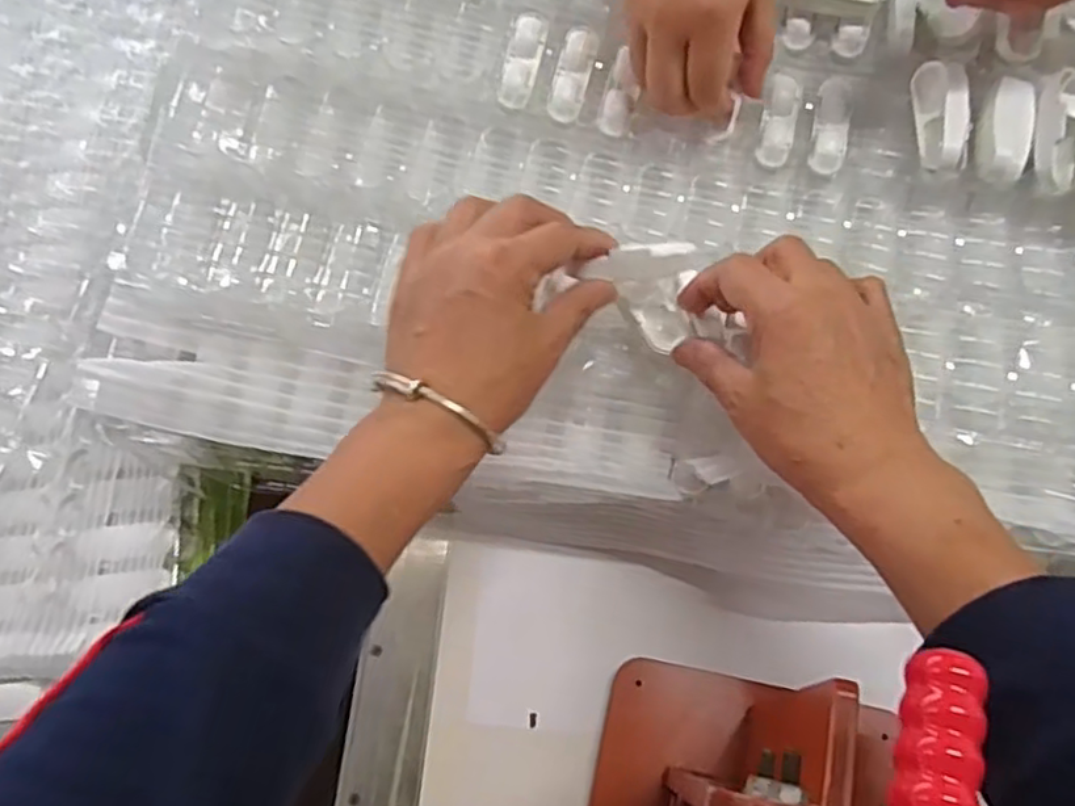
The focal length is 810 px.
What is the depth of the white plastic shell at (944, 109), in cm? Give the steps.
Edges: (937, 60), (944, 172)
True size: about 6.3 cm
Size in the image = sqrt((944 - 937)^2 + (172 - 60)^2) = 112 px
Distance from the camera = focal length * true size / size in the image = 810 * 6.3 / 112 = 45.6 cm
